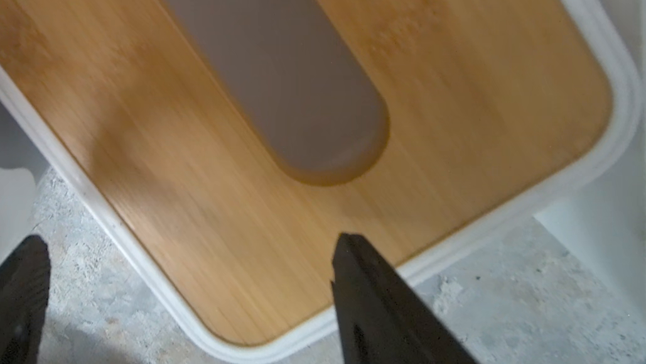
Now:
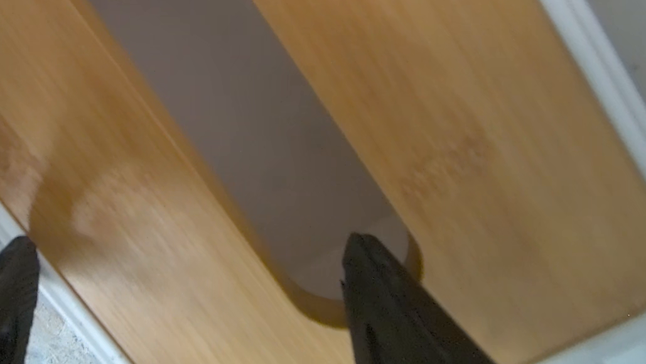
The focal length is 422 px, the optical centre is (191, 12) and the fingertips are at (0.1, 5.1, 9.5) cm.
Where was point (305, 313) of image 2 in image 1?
[284, 171]
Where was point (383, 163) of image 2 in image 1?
[351, 25]
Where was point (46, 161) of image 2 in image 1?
[53, 38]
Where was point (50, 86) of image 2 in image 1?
out of view
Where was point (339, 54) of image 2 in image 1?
out of view
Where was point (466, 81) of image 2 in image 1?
out of view
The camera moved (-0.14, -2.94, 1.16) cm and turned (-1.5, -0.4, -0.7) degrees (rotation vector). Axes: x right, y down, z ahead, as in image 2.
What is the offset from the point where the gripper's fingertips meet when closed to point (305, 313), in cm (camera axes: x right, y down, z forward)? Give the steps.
Same point in image 1: (284, 171)
Lens distortion: small
Without the rotation = (284, 171) rotated by (1.5, 0.4, 0.7) degrees = (284, 160)
Disparity in y = 160 − 313 = -153 px
Pixels from centre = 160 − 12 = 148 px
Depth = (focal length × move down − pixels from centre × move ahead) / disparity = (422 × (-2.94) − 148 × 1.16) / (-153) = (-1240.68 − 171.68) / (-153) = -1412.36 / (-153) = 9.2 cm
Right of the camera ≈ 2.5 cm
Down from the camera ≈ 6.1 cm
From the fingertips = (right, down, depth) − fingertips = (2.5, 6.1, 9.2) − (0.1, 5.1, 9.5) = (2.4, 1.0, -0.3) cm
Between the fingers? maybe
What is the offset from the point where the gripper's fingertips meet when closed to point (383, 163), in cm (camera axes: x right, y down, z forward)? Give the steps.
Same point in image 1: (351, 25)
Lens distortion: small
Without the rotation = (351, 25) rotated by (1.5, 0.4, 0.7) degrees = (354, 16)
Disparity in y = 16 − 163 = -147 px
Pixels from centre = 16 − 12 = 4 px
Depth = (focal length × move down − pixels from centre × move ahead) / disparity = (422 × (-2.94) − 4 × 1.16) / (-147) = (-1240.68 − 4.64) / (-147) = -1245.32 / (-147) = 8.5 cm
Right of the camera ≈ 3.8 cm
Down from the camera ≈ 2.8 cm
From the fingertips = (right, down, depth) − fingertips = (3.8, 2.8, 8.5) − (0.1, 5.1, 9.5) = (3.7, -2.3, -1.0) cm
Between the fingers? no
